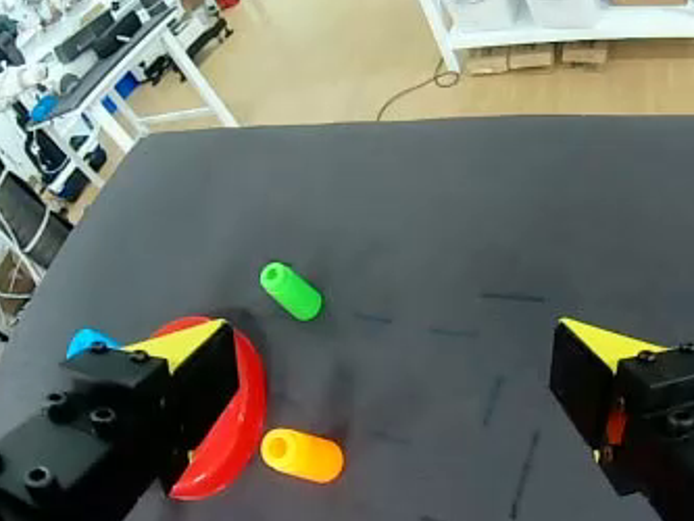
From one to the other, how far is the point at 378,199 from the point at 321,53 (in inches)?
83.75

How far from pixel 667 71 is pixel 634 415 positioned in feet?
5.18

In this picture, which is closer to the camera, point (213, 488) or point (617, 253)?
point (617, 253)

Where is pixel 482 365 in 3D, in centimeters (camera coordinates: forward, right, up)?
(27.5, 8.6, -7.1)

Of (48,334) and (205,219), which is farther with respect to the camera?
(48,334)

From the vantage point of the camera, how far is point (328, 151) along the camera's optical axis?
47.6 centimetres

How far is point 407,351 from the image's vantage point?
0.31 metres

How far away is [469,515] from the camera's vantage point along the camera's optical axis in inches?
8.87

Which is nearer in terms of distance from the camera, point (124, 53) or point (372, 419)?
point (372, 419)

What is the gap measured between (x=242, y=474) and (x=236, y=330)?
0.424 feet

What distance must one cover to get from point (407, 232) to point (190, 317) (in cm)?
22.3

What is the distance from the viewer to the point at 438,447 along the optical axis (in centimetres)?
26.0

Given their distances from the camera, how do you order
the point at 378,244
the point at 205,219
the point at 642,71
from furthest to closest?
the point at 642,71 > the point at 205,219 > the point at 378,244

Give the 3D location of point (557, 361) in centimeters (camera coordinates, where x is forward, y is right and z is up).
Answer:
(10.5, 5.3, -2.9)

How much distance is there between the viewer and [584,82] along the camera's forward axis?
1258mm

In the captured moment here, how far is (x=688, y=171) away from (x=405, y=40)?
1926 mm

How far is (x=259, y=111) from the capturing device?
2172 millimetres

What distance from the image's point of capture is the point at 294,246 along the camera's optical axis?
1.377ft

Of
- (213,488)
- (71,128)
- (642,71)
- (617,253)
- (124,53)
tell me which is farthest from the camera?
(71,128)

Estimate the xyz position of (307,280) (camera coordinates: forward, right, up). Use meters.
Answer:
(0.389, -0.035, -0.018)

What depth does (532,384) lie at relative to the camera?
25.0cm

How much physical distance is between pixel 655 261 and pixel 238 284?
36.1 centimetres

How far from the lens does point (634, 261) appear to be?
251mm
